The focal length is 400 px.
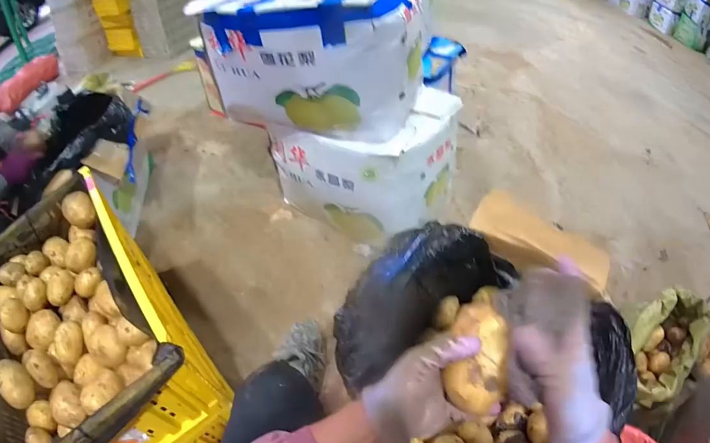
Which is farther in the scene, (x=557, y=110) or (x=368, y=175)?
(x=557, y=110)

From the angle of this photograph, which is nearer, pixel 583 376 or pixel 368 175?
pixel 583 376

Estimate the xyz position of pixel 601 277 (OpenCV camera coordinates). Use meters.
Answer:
(0.448, 0.090, 0.613)

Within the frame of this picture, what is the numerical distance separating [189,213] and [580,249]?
114.1 cm

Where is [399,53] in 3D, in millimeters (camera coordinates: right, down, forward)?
(83, -330, 718)

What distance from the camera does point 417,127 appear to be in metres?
0.905

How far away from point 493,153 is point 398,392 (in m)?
1.241

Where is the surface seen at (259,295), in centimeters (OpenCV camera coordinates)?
(-26.3, 19.7, 105.0)

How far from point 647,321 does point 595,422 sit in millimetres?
574

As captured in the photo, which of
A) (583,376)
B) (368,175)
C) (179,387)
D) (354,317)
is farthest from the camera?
(368,175)

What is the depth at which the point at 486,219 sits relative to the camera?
693 mm

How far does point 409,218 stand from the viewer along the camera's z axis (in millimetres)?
990

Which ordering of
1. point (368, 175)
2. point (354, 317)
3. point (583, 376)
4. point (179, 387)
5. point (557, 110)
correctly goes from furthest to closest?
point (557, 110)
point (368, 175)
point (354, 317)
point (179, 387)
point (583, 376)

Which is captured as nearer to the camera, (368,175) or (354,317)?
(354,317)

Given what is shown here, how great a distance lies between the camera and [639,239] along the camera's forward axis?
44.77 inches

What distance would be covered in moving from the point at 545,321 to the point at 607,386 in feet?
1.195

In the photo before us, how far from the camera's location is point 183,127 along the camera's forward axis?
1573 mm

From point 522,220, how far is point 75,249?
0.913 m

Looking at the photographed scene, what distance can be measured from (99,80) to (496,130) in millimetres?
2215

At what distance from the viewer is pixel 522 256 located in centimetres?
65.4

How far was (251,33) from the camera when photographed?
26.41 inches

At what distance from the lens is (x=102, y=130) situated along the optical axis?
96.9cm

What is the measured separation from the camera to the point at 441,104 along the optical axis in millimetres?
961
